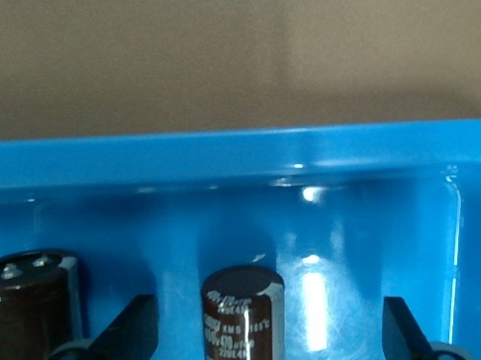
Suppose a check flags an error unless the dark brown capacitor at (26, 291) sits right of the gripper from the camera's view. Would the check pass?
(A) yes
(B) no
B
Which half of the photo would you search to find the part of the tray at (441, 215), right or left?
(A) left
(B) right
B
